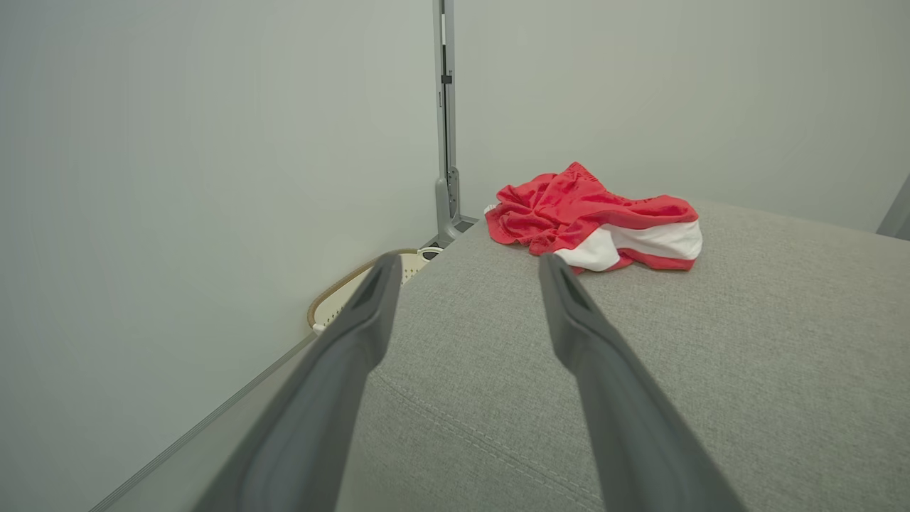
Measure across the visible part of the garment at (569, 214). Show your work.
Real size ~ 23.3 cm
Opposite edges: (501, 190), (695, 258)
Size in the image = sqrt((695 - 501)**2 + (258 - 190)**2) = 206 px
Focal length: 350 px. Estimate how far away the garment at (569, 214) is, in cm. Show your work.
Distance from the camera = focal length * real size / size in the image = 350 * 23.3 / 206 = 39.6 cm
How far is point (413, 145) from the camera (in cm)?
81.6
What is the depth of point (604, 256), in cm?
33.3
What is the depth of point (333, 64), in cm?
57.7
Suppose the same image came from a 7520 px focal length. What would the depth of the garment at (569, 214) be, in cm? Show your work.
Distance from the camera = focal length * real size / size in the image = 7520 * 23.3 / 206 = 850.6 cm
